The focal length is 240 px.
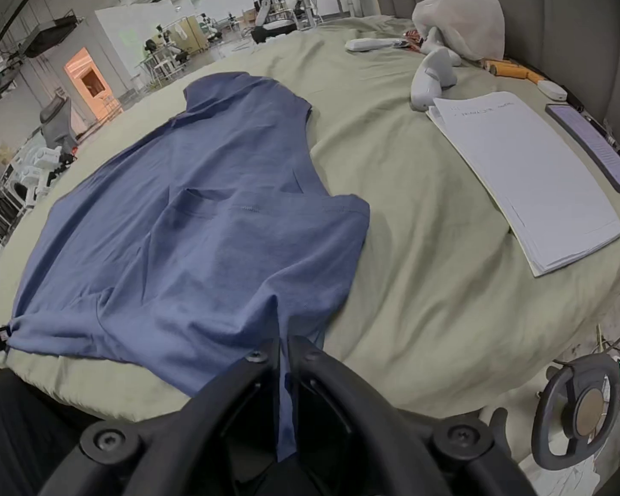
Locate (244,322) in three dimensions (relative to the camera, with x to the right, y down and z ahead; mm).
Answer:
(-37, 43, 133)

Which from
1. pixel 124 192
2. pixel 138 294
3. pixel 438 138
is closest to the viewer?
pixel 138 294

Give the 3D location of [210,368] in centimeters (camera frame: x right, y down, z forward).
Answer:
(-5.9, 7.4, 12.8)

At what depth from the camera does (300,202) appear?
18.4 cm

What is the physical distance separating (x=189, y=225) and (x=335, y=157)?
152 mm

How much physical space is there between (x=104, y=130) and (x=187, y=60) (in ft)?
20.42

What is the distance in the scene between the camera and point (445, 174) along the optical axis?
17.8 centimetres

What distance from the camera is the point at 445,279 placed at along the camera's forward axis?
5.36 inches

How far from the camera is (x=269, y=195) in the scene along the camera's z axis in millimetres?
196

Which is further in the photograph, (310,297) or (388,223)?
(388,223)

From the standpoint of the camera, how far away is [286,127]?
0.26 meters

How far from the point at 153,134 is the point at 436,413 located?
1.786 feet

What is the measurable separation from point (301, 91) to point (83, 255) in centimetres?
39.9

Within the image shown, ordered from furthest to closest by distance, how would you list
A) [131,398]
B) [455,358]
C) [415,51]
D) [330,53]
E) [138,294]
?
1. [330,53]
2. [415,51]
3. [138,294]
4. [131,398]
5. [455,358]

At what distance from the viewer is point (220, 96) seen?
364mm

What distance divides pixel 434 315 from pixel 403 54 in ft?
1.56

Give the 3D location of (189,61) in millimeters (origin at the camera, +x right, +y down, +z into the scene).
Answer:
(-2932, -4642, 4361)

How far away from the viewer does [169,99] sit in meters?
0.56

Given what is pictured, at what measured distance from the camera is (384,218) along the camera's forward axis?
169mm

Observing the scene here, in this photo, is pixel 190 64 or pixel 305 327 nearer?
pixel 305 327

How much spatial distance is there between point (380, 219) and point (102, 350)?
0.26m

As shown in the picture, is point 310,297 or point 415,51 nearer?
point 310,297

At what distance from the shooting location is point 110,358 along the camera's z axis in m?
0.15
